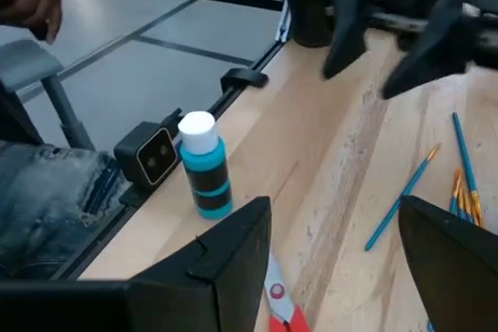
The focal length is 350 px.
1. Suppose the image is a map with north at the bottom. Is the teal bottle at (204, 154) north of the red scissors?
a: yes b: no
b
2. To drag a cursor across this photo from the red scissors to the teal bottle at (204, 154), which way would you move the mouse, right or left?
a: right b: left
b
3. If I tell you to grab whichever is farther left in the image, which do you take, the teal bottle at (204, 154) or the red scissors?
a: the teal bottle b: the red scissors
a
